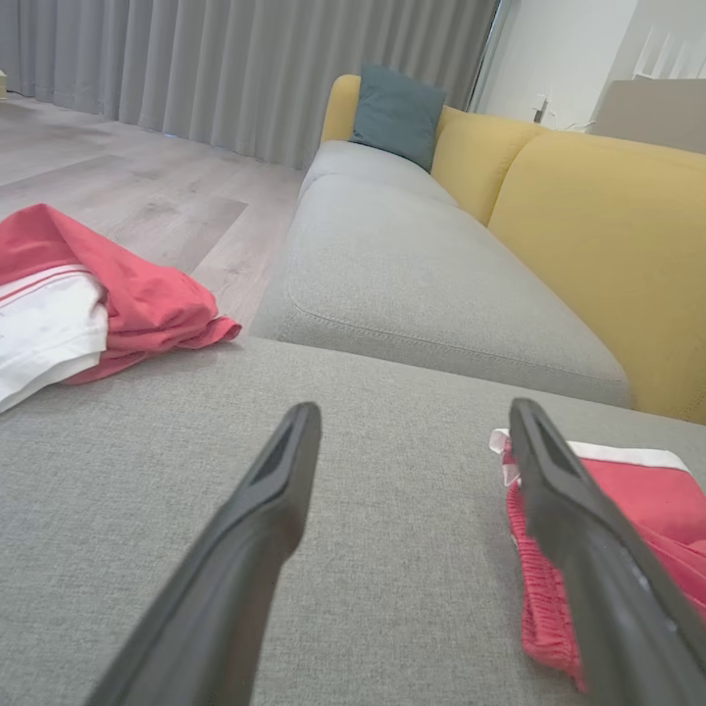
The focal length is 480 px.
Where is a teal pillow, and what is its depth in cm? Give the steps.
Location: (400, 101)
Endpoints: (359, 100), (435, 131)
Span in the image = √((435 − 359)² + (131 − 100)²) = 82 px
Physical span ≈ 42.8 cm
Distance from the camera = focal length × physical span / span in the image = 480 × 42.8 / 82 = 250.5 cm
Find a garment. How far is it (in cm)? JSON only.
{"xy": [644, 479], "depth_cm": 28.7}
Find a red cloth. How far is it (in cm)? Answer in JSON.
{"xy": [161, 307], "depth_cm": 34.1}
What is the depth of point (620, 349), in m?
0.836
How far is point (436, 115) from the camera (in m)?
2.562
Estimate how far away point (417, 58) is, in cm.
318.7
